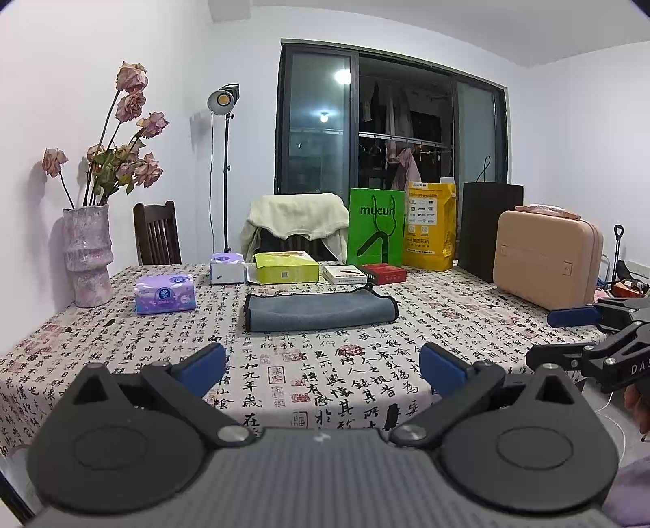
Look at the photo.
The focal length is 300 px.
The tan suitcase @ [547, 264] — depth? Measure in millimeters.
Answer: 590 mm
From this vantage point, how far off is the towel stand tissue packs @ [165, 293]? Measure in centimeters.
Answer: 56.9 cm
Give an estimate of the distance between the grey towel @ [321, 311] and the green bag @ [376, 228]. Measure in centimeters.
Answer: 47.5 cm
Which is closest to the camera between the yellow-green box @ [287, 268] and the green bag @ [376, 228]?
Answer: The yellow-green box
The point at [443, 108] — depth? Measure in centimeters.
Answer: 342.0 cm
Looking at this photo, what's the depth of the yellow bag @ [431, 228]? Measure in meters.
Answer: 0.984 m
